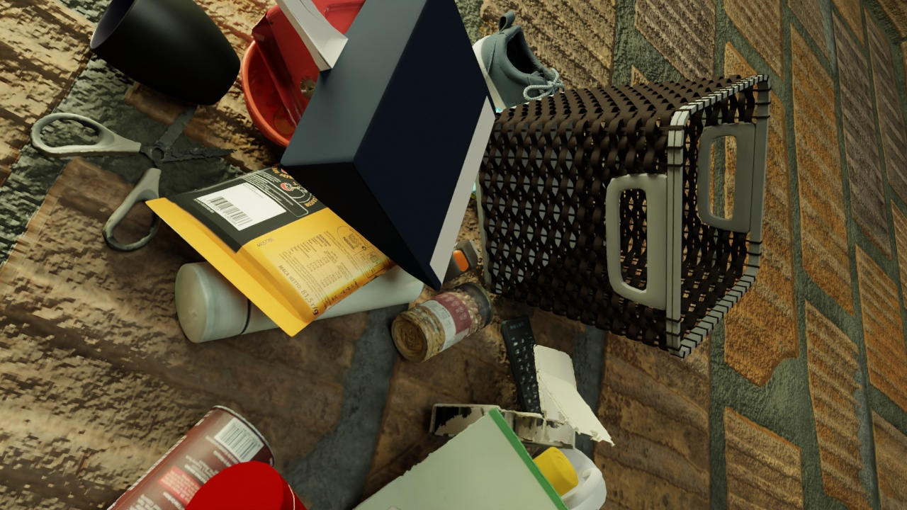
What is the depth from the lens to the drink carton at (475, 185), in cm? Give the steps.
Edges: (499, 108), (473, 196)
Physical size across the line of sight: about 11.7 cm
Apparent size = sqrt((499 - 473)^2 + (196 - 108)^2) = 92 px
Focal length: about 650 px
Distance from the camera = focal length * physical size / apparent size = 650 * 11.7 / 92 = 82.7 cm
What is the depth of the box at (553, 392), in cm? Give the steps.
Edges: (429, 426), (614, 443)
Physical size across the line of sight: about 19.1 cm
Apparent size = sqrt((614 - 429)^2 + (443 - 426)^2) = 186 px
Distance from the camera = focal length * physical size / apparent size = 650 * 19.1 / 186 = 66.7 cm
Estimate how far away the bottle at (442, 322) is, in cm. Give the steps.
Edges: (394, 345), (489, 298)
Physical size across the line of sight: about 11.4 cm
Apparent size = sqrt((489 - 394)^2 + (345 - 298)^2) = 106 px
Distance from the camera = focal length * physical size / apparent size = 650 * 11.4 / 106 = 69.9 cm
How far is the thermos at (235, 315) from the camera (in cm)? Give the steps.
Edges: (177, 314), (424, 284)
Physical size across the line of sight: about 22.9 cm
Apparent size = sqrt((424 - 177)^2 + (314 - 284)^2) = 249 px
Distance from the camera = focal length * physical size / apparent size = 650 * 22.9 / 249 = 59.8 cm
